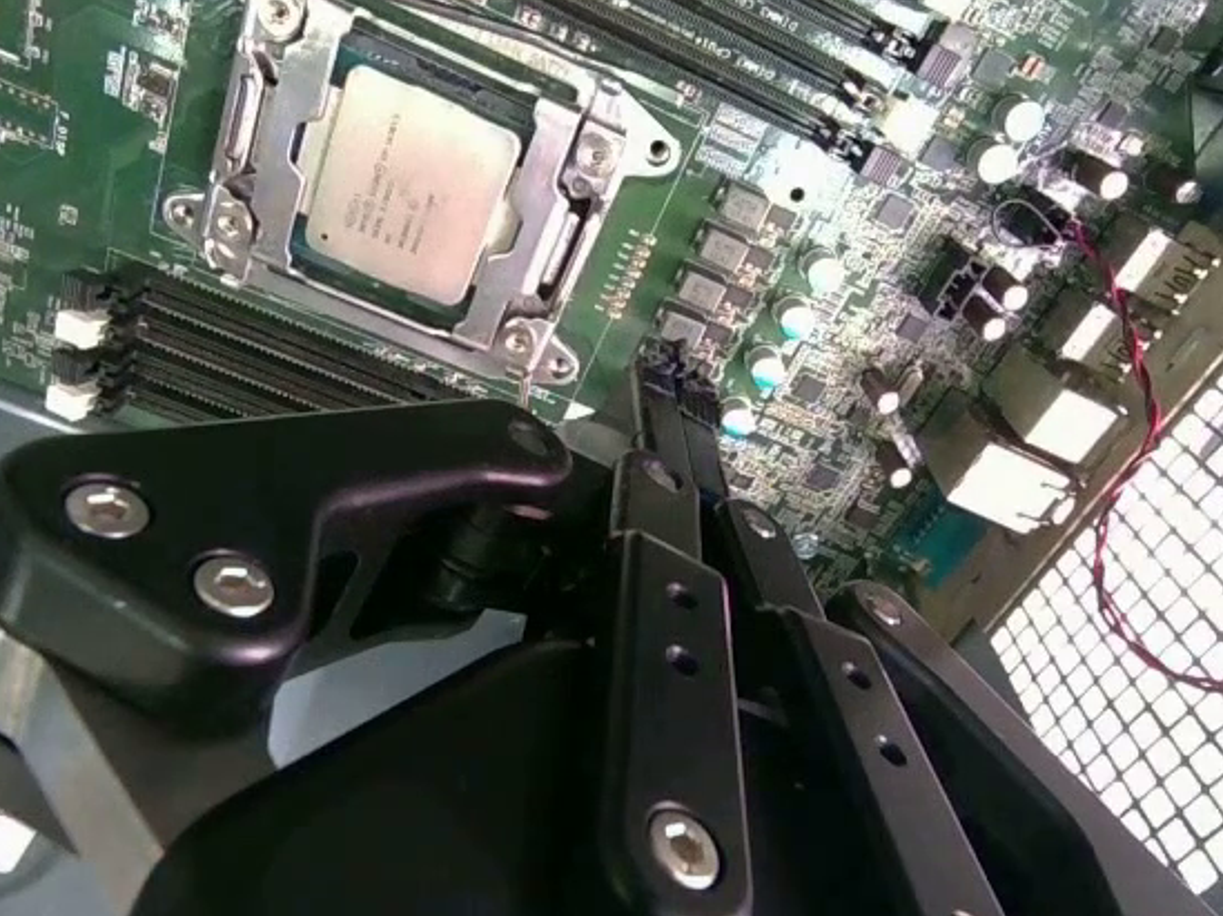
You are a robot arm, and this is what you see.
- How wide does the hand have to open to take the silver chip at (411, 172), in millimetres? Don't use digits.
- Thirty-nine millimetres
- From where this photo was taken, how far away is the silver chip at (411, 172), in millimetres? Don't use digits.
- One hundred eighty-nine millimetres
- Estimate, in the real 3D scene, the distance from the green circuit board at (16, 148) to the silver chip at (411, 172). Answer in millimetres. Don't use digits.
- Ninety-two millimetres
